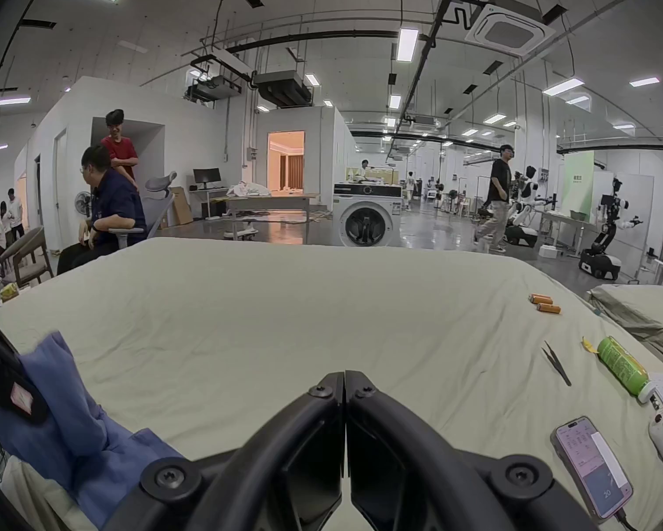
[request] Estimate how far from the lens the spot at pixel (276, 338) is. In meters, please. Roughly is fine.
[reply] around 0.4 meters
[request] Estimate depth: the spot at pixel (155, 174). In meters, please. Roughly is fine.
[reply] around 4.6 meters
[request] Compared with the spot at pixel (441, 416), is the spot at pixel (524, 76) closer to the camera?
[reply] no
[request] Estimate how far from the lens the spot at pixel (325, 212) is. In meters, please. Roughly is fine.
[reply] around 6.6 meters
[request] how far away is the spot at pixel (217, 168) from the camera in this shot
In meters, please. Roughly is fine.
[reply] around 5.8 meters
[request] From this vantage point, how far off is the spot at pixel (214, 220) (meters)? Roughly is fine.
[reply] around 5.7 meters
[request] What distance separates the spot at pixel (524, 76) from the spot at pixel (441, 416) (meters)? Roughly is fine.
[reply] around 8.3 meters
